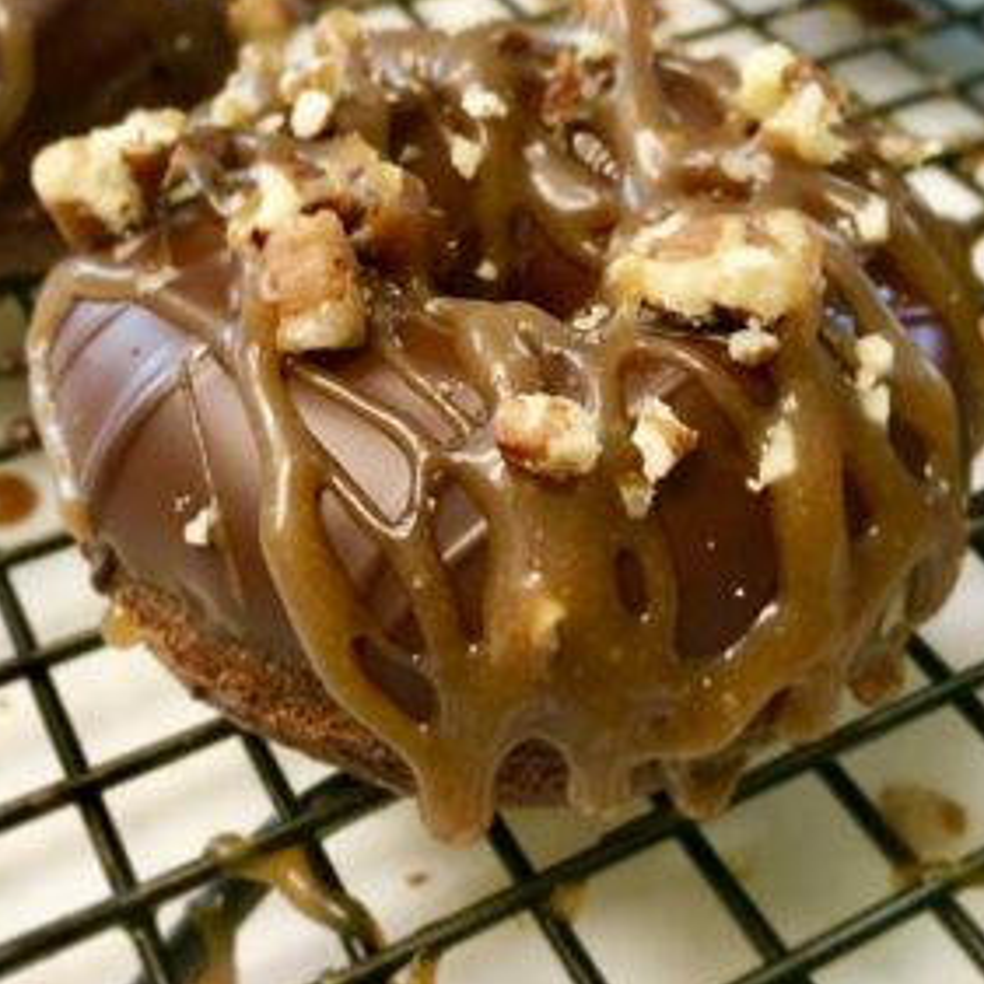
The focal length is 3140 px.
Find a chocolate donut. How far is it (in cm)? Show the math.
Pixel: (516, 404)
Edges: (33, 348), (971, 453)
Size in pixels = sqrt((971 - 33)^2 + (453 - 348)^2) = 944 px
Physical size: about 7.7 cm
Distance = focal length * physical size / size in pixels = 3140 * 7.7 / 944 = 25.6 cm
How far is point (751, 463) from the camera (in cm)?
25.3
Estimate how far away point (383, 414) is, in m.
0.251
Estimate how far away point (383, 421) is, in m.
0.251
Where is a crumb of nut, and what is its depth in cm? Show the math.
Pixel: (723, 264)
Edges: (611, 271), (821, 260)
Size in pixels = sqrt((821 - 611)^2 + (271 - 260)^2) = 210 px
Physical size: about 1.7 cm
Distance = focal length * physical size / size in pixels = 3140 * 1.7 / 210 = 25.4 cm
